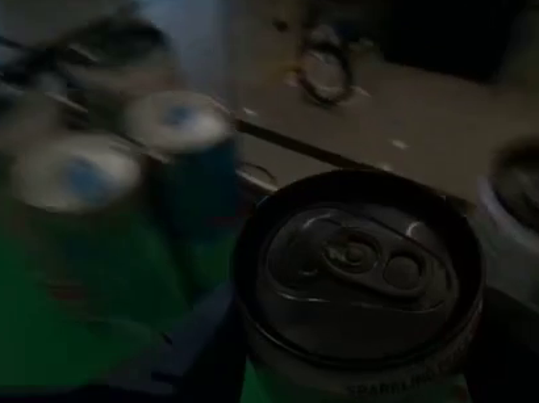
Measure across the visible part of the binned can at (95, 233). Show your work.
Physical span ≈ 9.9 cm
Opposite edges: (64, 138), (124, 319)
Span in pixels = √((124 − 64)² + (319 − 138)²) = 191 px
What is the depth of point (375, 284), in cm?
8.2
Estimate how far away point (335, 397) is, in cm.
7.9
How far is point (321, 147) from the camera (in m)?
1.82
